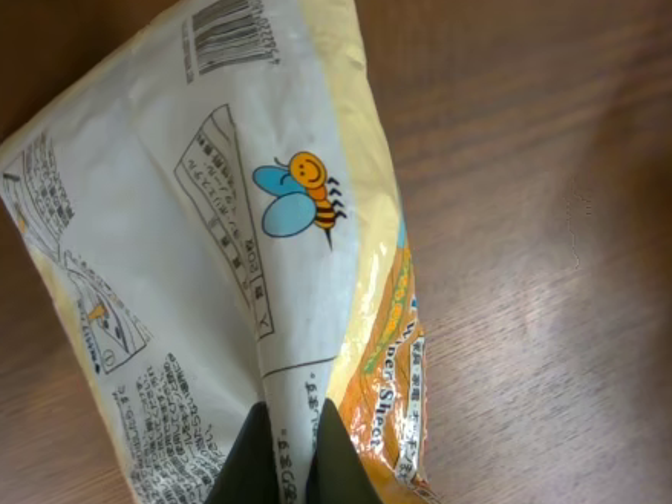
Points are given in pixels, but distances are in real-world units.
Going straight from the point at 435,13 to the point at 14,120 covers 16.9 centimeters.
Going straight from the point at 429,392 to the point at 505,2 covers 17.6 centimeters.
Going straight from the point at 557,460 to the point at 473,288 covers 11.1 centimeters.
The point at 518,333 sits deeper in the scene than the point at 14,120, by 8.0 centimeters.
The camera depth at the point at 473,288 is 23.5 centimeters.
The camera's distance to the point at 435,13 comes out to 20.8 centimeters.
